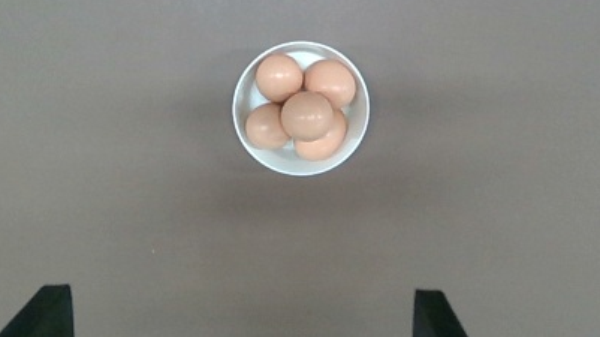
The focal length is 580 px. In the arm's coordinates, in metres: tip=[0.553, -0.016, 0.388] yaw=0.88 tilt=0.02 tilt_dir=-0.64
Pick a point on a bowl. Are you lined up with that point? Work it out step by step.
Bowl: pixel (300, 107)
Where the gripper would land: (270, 105)
Offset right in the image ≈ 0.026 m
Offset up in the image ≈ 0.003 m
Image right, in the arm's axes = (cos(yaw), sin(yaw)) = (cos(0.88), sin(0.88)) = (0.637, 0.771)
Image up, in the arm's axes = (-sin(yaw), cos(yaw)) = (-0.771, 0.637)
Move = offset right · image right + offset up · image up = 0.026 · (0.637, 0.771) + 0.003 · (-0.771, 0.637) = (0.014, 0.022) m
New position = tip + move = (0.553, -0.016) + (0.014, 0.022) = (0.567, 0.006) m
Distance to move = √(0.014² + 0.022²) = 0.026 m
Lined up (within 0.02 m)? 0.026 ≥ 0.02, so no
